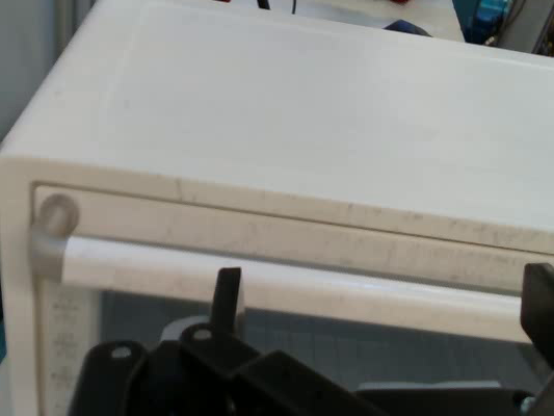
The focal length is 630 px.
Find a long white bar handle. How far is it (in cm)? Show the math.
Position in the image: (297, 284)
Endpoints: (32, 232), (521, 342)
Span in the image = √((521 − 32)² + (342 − 232)²) = 501 px
True span ≈ 27.1 cm
Depth = focal length × true span / span in the image = 630 × 27.1 / 501 = 34.1 cm
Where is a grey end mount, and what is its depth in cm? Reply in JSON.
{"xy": [56, 227], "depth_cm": 33.8}
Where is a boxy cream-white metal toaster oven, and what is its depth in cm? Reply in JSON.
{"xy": [327, 124], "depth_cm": 44.5}
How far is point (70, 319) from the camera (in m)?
0.403
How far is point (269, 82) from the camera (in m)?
0.487
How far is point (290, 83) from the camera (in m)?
0.492
